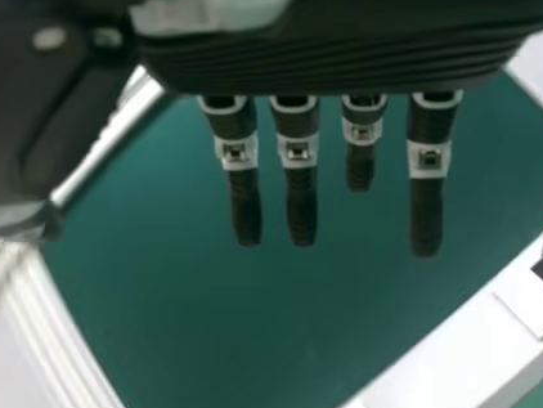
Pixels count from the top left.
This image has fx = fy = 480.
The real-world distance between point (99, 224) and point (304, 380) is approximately 14.9 inches.
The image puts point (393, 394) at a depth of 18.1 inches.
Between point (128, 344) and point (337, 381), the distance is 11.8 inches.
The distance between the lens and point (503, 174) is 20.0 inches.
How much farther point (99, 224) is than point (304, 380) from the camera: 6.1 inches.
